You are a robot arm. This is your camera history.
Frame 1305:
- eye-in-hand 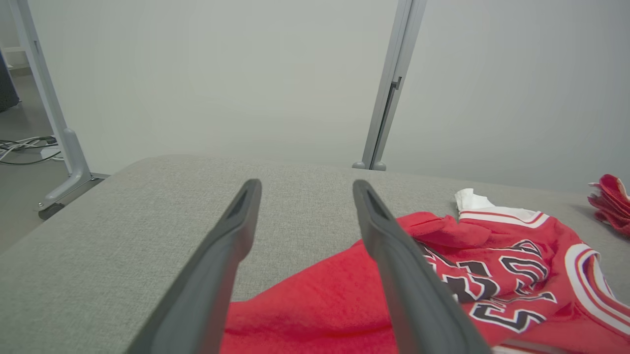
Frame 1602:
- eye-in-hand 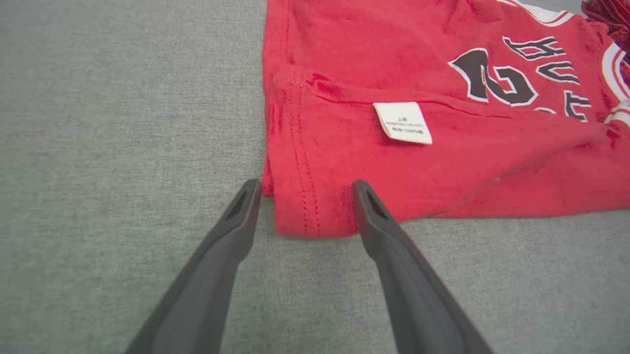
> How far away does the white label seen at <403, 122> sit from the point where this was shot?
13.8 cm
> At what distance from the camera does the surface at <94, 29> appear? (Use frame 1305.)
64.9 cm
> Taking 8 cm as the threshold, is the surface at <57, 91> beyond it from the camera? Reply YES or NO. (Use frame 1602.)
YES
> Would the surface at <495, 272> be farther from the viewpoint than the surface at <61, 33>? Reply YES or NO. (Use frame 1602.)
NO
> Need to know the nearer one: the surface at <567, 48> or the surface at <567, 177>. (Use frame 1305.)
the surface at <567, 48>
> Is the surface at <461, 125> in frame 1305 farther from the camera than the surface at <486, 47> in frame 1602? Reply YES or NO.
YES
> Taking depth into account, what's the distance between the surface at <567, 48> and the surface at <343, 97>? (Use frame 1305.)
61.2 cm
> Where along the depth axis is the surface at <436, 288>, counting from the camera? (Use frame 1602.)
6.1 cm
